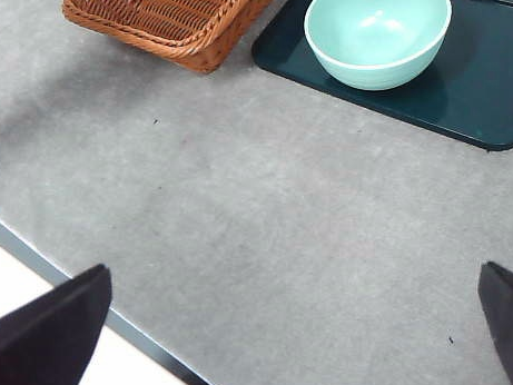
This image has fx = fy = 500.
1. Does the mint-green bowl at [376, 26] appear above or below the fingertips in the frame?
above
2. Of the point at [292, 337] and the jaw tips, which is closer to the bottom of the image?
the point at [292, 337]
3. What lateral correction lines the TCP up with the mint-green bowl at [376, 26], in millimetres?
right 76 millimetres
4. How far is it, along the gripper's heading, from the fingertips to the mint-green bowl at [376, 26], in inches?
14.8 inches
